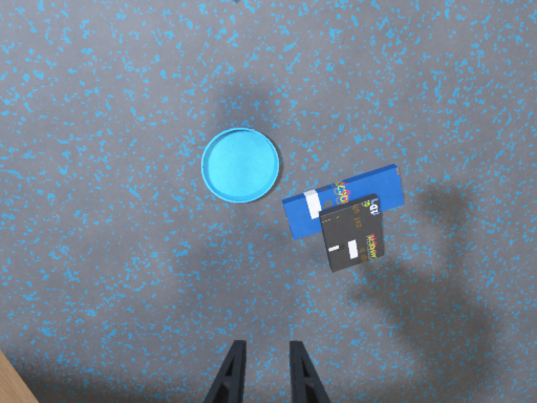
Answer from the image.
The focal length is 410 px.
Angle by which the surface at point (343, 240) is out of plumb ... 78°
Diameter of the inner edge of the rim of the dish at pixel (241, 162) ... 6.2 cm
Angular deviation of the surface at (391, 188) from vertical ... 90°
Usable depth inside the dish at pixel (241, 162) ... 0.9 cm
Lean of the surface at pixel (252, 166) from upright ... 90°
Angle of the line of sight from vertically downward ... 24°
